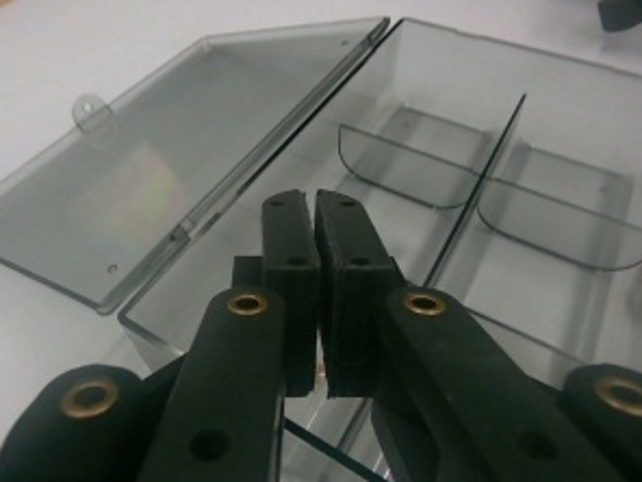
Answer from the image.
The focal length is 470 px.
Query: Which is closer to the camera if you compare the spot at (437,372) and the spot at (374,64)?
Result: The spot at (437,372)
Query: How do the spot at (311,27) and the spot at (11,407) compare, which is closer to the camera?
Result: The spot at (11,407)
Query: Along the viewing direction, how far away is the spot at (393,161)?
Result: 19.4 cm
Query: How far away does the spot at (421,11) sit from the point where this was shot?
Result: 32.0 cm
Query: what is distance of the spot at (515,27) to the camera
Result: 30.7 cm
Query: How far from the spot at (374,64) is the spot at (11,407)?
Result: 18.8 cm
